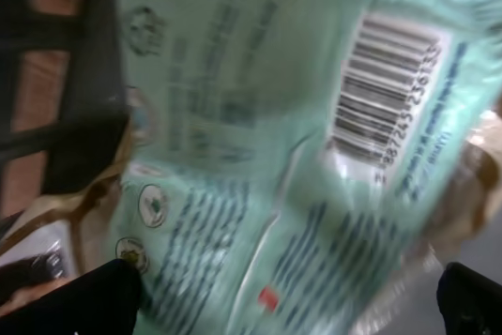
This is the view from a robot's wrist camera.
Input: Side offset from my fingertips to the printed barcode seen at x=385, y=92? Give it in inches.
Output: Right: 0.8 in.
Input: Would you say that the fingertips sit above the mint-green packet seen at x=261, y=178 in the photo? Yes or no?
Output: No.
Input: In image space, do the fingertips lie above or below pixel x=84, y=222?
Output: Below.
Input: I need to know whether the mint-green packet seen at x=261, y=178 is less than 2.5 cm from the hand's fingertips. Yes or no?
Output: No.
